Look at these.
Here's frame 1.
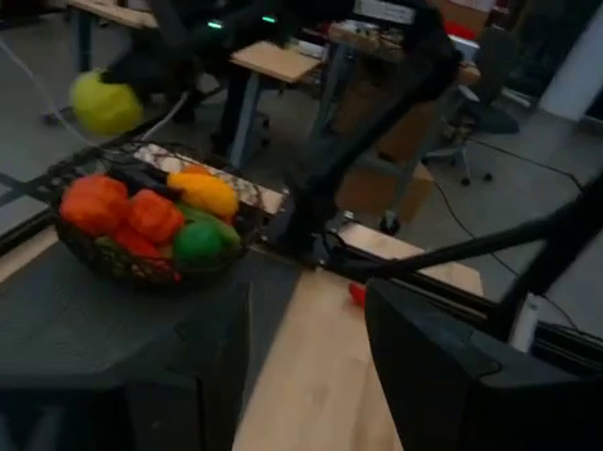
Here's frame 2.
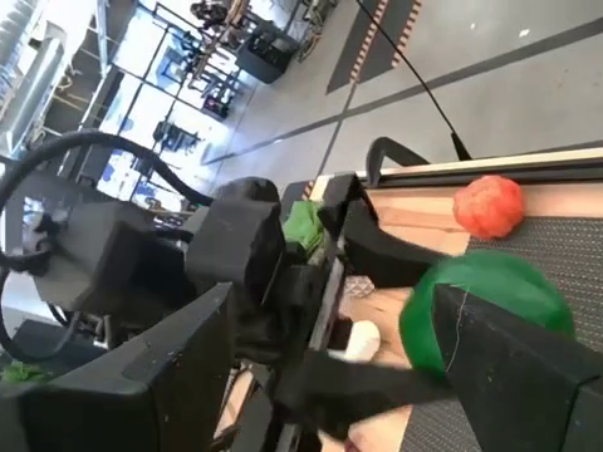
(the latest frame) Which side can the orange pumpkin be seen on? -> right
